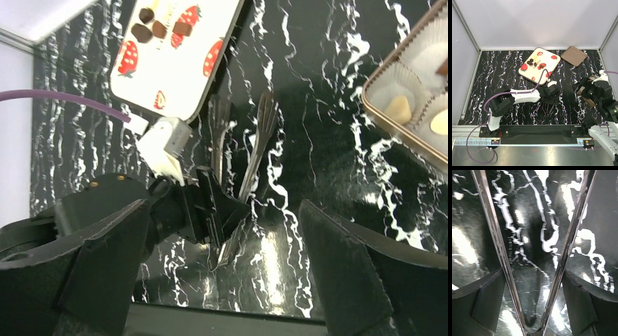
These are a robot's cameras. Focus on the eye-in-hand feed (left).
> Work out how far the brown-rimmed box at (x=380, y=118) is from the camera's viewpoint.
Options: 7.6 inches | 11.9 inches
11.9 inches
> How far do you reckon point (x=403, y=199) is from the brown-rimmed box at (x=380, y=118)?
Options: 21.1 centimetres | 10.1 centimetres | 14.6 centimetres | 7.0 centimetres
10.1 centimetres
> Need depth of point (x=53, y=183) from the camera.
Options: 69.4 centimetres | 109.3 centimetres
69.4 centimetres
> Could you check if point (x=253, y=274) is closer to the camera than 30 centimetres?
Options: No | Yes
No
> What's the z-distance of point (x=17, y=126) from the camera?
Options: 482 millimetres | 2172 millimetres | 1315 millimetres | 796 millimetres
796 millimetres
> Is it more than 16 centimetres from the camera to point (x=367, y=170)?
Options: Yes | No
Yes
